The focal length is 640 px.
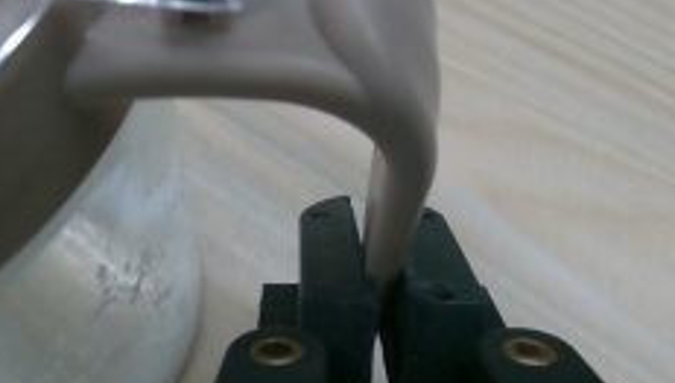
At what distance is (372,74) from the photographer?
0.06 metres

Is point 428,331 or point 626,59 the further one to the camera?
point 626,59

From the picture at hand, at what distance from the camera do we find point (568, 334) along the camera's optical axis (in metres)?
0.13

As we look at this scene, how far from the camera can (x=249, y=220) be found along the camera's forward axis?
0.453ft

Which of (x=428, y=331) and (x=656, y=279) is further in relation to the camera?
(x=656, y=279)

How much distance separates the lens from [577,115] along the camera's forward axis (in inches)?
6.48

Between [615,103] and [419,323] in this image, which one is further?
[615,103]

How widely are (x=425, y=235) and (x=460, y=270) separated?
1.1 centimetres

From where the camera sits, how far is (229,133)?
0.15 m

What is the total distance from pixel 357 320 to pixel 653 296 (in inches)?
3.69

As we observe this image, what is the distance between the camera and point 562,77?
0.17m

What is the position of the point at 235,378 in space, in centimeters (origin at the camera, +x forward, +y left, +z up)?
(6.5, 1.1, -1.9)

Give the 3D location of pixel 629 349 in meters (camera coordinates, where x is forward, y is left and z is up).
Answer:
(0.135, -0.061, -0.033)

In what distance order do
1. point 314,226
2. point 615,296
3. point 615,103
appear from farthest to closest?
1. point 615,103
2. point 615,296
3. point 314,226

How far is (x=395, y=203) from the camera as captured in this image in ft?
0.25

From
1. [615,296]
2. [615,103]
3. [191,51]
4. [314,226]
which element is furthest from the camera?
[615,103]

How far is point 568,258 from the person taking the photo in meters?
0.14

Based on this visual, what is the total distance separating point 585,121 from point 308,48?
12.2cm

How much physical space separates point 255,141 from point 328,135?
1.7 centimetres

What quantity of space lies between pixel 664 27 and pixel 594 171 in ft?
0.19

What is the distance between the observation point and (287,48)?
0.06 meters

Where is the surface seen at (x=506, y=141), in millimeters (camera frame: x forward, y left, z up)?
(157, -41, 12)
